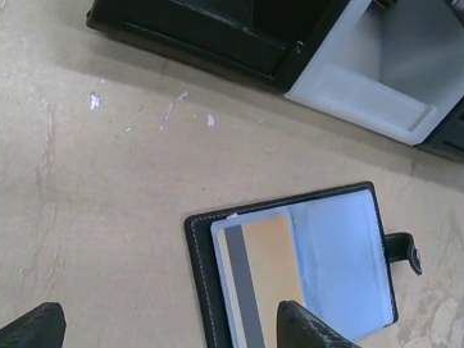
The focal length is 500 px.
By how much should the gripper move forward to bring its tips level with the gold credit card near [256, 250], in centimeters? Round it. Answer: Approximately 11 centimetres
In the approach direction, what's the distance between the fingertips and the card holder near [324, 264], in centimeters? Round it. Answer: Approximately 12 centimetres
